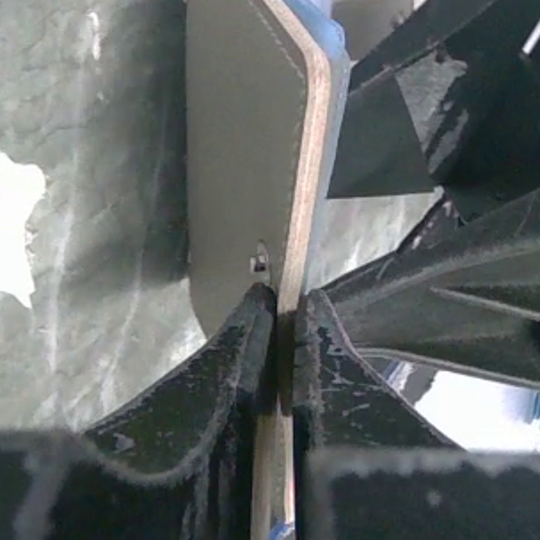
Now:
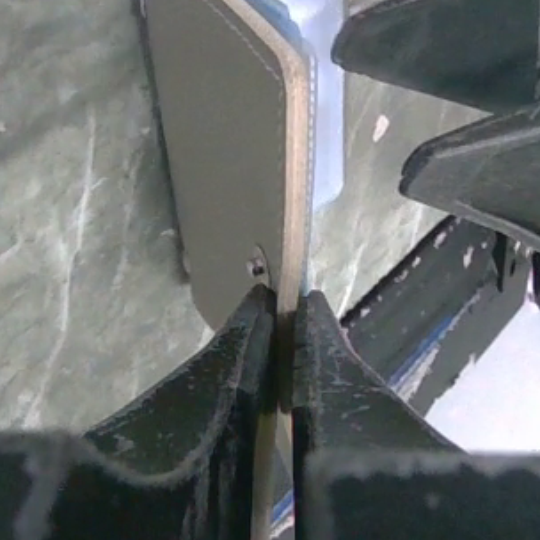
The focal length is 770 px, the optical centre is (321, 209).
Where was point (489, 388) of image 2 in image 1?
[455, 396]
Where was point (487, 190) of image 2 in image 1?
moved
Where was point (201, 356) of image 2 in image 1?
on the gripper
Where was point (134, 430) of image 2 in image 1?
on the gripper
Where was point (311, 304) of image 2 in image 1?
on the gripper
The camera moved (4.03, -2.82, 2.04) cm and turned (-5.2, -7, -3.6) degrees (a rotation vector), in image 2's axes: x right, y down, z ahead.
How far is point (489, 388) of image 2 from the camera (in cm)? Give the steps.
In image 1: (455, 396)
Lens distortion: small
With the camera's turn undone = (455, 396) rotated by (5.2, 7, 3.6) degrees = (541, 339)
Shift in x = 541 − 489 = 52 px
Pixels from centre = 541 − 321 = 220 px
Depth = (focal length × move right − pixels from centre × move ahead) / shift = (770 × 4.03 − 220 × 2.04) / 52 = (3103.1 − 448.8) / 52 = 2654.3 / 52 = 51.0 cm
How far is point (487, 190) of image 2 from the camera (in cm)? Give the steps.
In image 1: it moved, so can't triangulate
Estimated depth ≈ 16.0 cm
